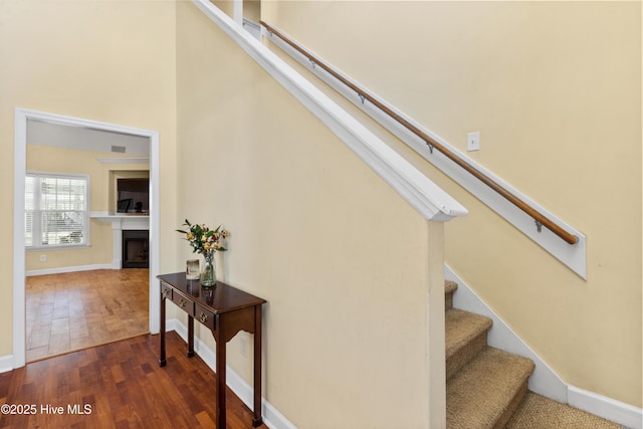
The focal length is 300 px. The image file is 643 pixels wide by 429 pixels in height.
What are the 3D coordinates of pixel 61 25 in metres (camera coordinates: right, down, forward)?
(-2.22, -1.62, 2.59)

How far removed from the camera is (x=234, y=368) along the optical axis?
2.09m

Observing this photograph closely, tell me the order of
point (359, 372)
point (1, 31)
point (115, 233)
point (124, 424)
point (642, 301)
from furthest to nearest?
point (115, 233), point (1, 31), point (124, 424), point (642, 301), point (359, 372)

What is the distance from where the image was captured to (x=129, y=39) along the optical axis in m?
2.93

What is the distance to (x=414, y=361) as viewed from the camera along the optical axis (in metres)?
1.03

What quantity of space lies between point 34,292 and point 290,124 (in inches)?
207

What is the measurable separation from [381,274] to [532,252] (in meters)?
1.21

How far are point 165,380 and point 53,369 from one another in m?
0.95

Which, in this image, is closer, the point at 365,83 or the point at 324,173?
the point at 324,173

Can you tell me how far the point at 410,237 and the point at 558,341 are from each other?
136cm

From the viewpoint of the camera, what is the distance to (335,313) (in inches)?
52.2

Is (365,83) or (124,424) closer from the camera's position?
(124,424)

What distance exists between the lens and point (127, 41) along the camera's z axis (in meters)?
2.92

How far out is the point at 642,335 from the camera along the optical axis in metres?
1.45

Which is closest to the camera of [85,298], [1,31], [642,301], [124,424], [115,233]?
[642,301]

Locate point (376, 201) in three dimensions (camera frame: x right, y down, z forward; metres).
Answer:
(0.21, -0.05, 1.14)

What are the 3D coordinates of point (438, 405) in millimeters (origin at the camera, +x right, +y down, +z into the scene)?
(399, 651, 1030)

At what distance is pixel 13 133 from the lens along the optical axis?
236 centimetres

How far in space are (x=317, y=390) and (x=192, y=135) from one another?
7.82ft

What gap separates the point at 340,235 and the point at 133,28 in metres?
3.17

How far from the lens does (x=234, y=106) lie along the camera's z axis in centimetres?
212

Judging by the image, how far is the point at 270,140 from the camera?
5.71 feet

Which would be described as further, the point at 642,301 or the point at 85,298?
the point at 85,298
